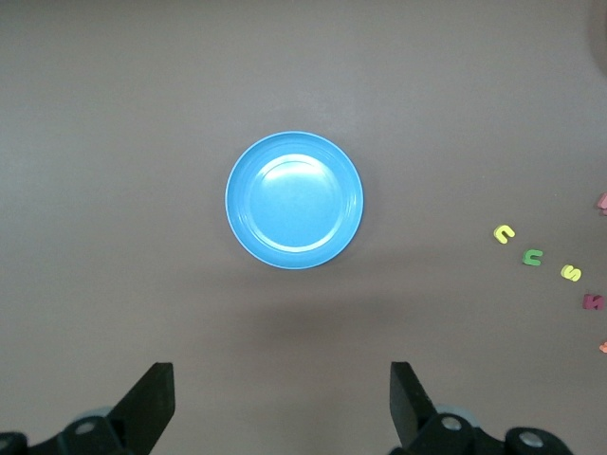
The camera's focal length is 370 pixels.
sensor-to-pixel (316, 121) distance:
53.3 cm
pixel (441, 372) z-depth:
57.2 cm
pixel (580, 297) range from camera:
55.1 cm
